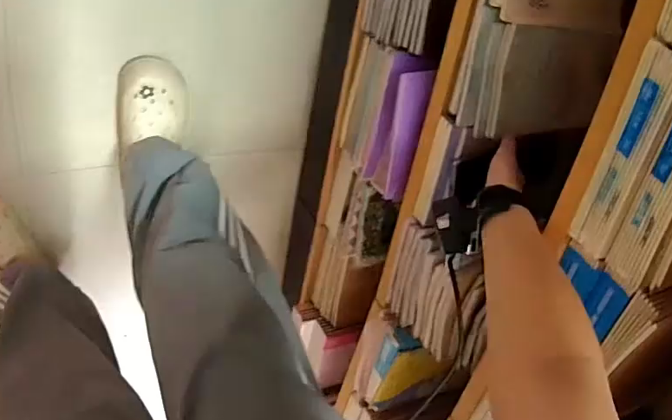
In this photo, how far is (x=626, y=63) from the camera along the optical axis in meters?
0.373

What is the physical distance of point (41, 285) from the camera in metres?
0.688

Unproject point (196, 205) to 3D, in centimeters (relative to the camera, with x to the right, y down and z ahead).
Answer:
(-17.9, -0.7, 66.8)

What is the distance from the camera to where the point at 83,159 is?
0.761 meters

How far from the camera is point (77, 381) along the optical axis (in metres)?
0.584

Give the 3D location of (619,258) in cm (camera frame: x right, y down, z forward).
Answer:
(24.3, 3.7, 40.8)

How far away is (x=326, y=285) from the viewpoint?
934 mm

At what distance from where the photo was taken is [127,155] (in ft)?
2.380

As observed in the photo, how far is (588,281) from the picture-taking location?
0.449m

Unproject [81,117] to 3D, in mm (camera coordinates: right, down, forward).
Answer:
(-378, -144, 725)

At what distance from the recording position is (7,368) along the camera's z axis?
57.1cm

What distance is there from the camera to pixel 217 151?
2.838 feet
